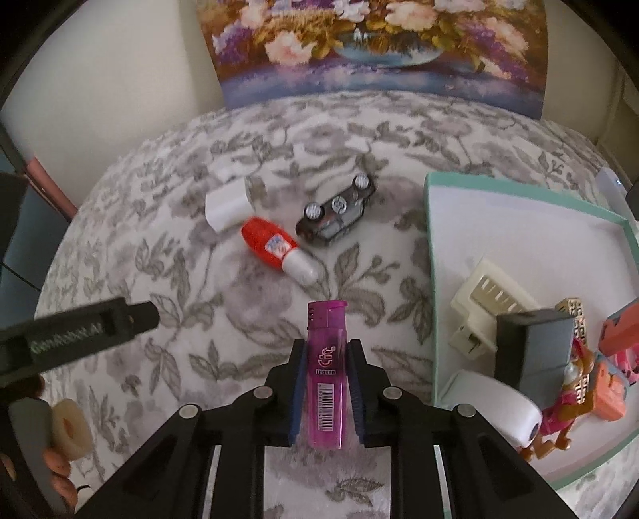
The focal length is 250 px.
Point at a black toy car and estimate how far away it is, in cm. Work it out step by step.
Location: (338, 216)
Opposite edges: (330, 198), (348, 229)
Size in the image = sqrt((348 - 330)^2 + (229 - 198)^2) = 36 px
Real size: about 2.5 cm
Depth = focal length * real size / size in the image = 250 * 2.5 / 36 = 17.4 cm
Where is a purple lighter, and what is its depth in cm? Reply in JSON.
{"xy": [326, 359], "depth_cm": 11.5}
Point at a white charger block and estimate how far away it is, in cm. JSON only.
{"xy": [230, 208], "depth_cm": 19.6}
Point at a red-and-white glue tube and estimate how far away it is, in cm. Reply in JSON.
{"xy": [280, 250], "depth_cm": 17.0}
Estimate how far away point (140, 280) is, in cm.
21.5
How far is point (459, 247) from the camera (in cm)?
16.3
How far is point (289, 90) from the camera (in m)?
0.331
